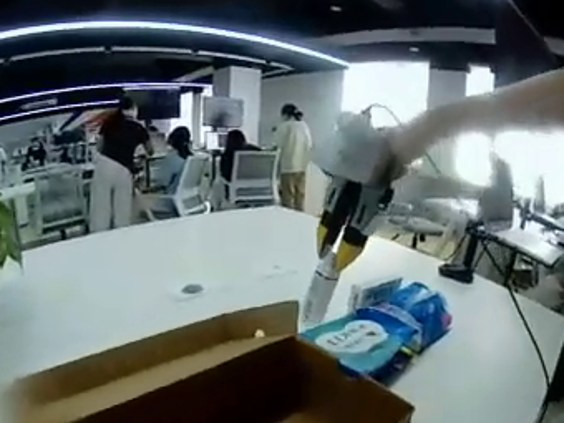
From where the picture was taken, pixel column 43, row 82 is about 4752 mm away.
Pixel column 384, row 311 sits 510 mm from the camera.
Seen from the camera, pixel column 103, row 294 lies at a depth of 612 mm.
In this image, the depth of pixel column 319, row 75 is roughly 5728 mm.
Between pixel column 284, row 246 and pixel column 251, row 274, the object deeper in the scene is pixel column 284, row 246.
